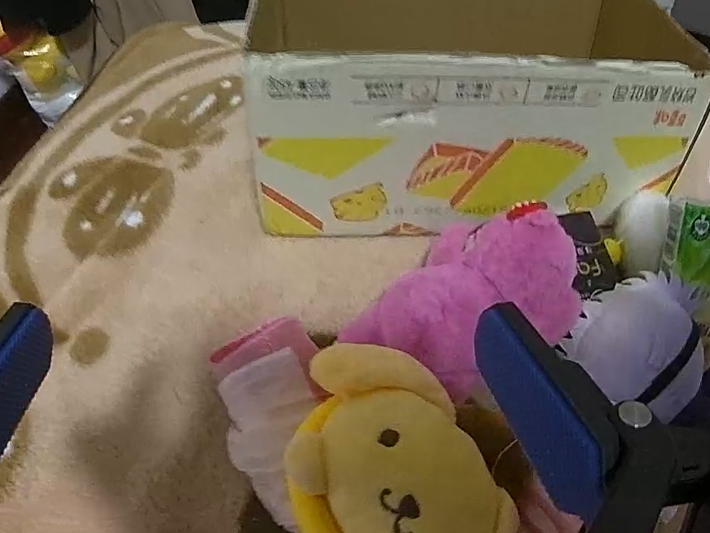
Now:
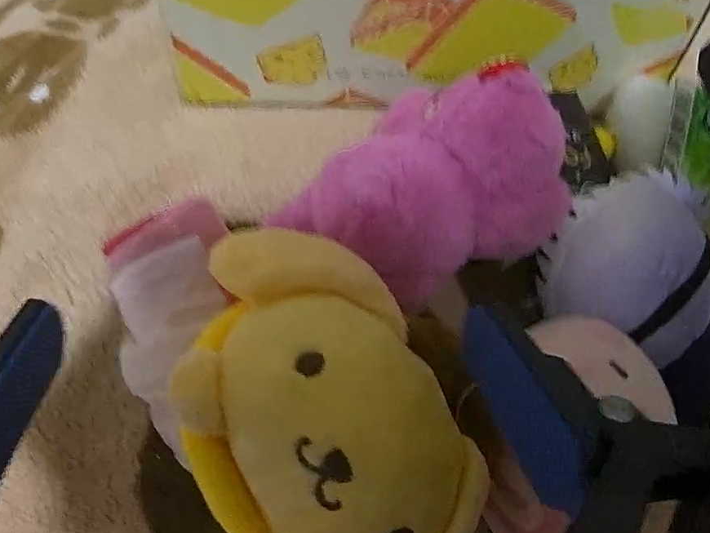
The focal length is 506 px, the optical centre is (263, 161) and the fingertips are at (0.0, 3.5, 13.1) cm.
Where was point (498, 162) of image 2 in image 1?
[523, 284]
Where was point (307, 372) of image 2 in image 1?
[387, 443]
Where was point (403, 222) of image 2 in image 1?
[451, 333]
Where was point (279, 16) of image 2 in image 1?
[350, 170]
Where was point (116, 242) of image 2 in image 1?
[223, 353]
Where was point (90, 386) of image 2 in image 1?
[197, 465]
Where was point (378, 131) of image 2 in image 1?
[429, 260]
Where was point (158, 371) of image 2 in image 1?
[259, 452]
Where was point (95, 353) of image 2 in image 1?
[201, 439]
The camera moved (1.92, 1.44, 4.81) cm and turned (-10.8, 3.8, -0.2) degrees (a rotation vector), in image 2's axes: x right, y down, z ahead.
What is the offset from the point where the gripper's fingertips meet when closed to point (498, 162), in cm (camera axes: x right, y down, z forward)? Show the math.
Same point in image 1: (523, 284)
Lens distortion: too large to triangulate
Estimated depth ≈ 14.6 cm
Right of the camera ≈ 7.3 cm
Down from the camera ≈ 0.0 cm
Offset = (right, down, depth) - fingertips = (7.3, 0.0, 14.6) - (0.0, 3.5, 13.1) = (7.3, -3.5, 1.5) cm
Between the fingers? no
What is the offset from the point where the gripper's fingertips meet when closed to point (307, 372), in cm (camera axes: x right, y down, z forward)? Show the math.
Same point in image 1: (387, 443)
Lens distortion: too large to triangulate
Estimated depth ≈ 10.5 cm
Right of the camera ≈ 1.0 cm
Down from the camera ≈ 4.7 cm
Offset = (right, down, depth) - fingertips = (1.0, 4.7, 10.5) - (0.0, 3.5, 13.1) = (1.0, 1.2, -2.6) cm
Between the fingers? maybe
